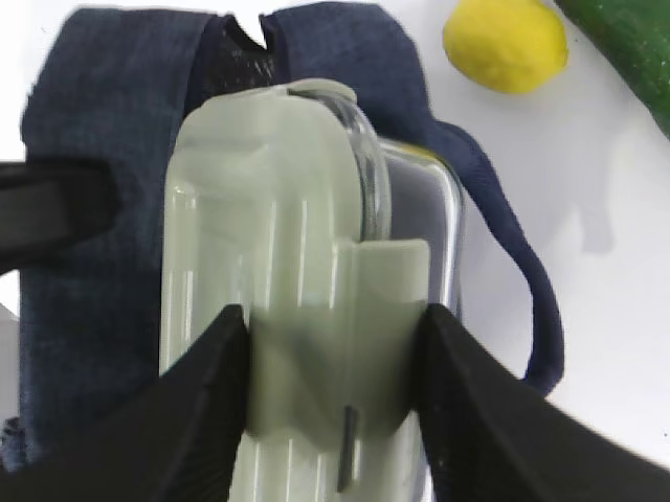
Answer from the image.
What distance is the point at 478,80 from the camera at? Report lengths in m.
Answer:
0.288 m
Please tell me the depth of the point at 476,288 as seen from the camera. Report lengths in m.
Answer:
0.317 m
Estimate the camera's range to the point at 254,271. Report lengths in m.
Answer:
0.114 m
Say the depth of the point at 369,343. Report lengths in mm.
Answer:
104 mm
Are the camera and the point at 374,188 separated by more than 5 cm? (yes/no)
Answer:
yes
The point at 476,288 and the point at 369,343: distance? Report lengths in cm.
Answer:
22.8 cm
